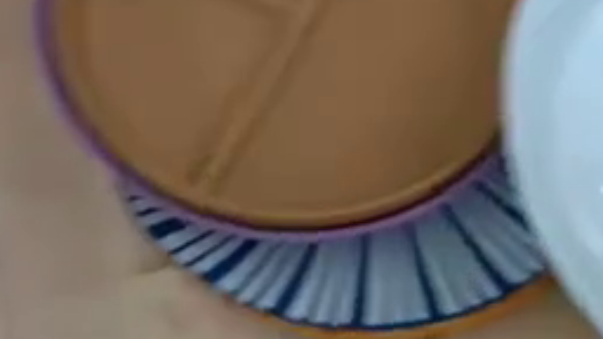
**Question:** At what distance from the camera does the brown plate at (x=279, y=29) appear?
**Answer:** Approximately 33.5 cm.

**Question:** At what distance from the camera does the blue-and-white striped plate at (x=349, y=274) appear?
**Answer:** Approximately 29.4 cm.

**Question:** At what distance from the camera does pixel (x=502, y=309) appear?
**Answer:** Approximately 29.2 cm.

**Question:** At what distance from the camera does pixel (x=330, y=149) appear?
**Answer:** Approximately 30.6 cm.

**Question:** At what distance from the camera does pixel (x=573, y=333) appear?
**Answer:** Approximately 28.8 cm.

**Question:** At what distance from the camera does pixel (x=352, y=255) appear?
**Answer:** Approximately 29.8 cm.

